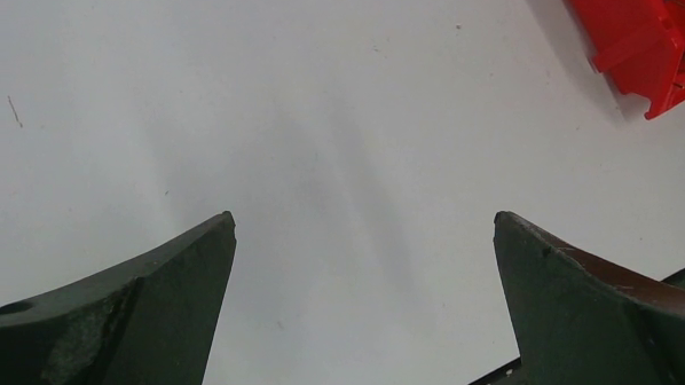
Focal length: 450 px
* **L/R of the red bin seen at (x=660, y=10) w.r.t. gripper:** right
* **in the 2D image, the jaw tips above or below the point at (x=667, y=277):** above
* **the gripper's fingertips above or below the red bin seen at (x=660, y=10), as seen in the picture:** below
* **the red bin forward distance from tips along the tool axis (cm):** 18
